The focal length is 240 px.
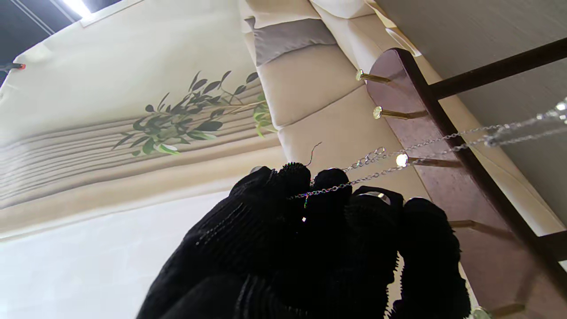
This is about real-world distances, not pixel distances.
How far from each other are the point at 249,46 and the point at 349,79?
27.2 cm

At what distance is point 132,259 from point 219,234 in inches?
14.06

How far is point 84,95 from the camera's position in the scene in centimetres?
64.6

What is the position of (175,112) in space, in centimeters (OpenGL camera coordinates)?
(-22.8, 12.8, -54.2)

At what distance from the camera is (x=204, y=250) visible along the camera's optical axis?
0.255 feet

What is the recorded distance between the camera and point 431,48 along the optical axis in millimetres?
461

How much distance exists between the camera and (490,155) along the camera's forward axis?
349 millimetres

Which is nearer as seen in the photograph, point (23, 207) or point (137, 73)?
point (23, 207)

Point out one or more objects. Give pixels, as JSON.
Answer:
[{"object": "brass peg", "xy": [401, 160]}, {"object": "necklace", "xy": [425, 145]}]

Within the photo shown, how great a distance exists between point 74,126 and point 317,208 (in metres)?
0.71

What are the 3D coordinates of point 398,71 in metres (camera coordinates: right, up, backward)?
(0.094, 0.076, -0.186)

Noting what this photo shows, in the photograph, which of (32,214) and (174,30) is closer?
(32,214)

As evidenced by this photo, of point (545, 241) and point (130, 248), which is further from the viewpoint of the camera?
point (130, 248)

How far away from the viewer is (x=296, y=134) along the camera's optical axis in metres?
0.46

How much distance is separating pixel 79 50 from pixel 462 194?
3.453 ft

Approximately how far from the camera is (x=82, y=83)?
2.214 feet

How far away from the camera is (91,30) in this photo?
79.2 centimetres

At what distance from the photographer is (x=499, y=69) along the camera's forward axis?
0.609ft
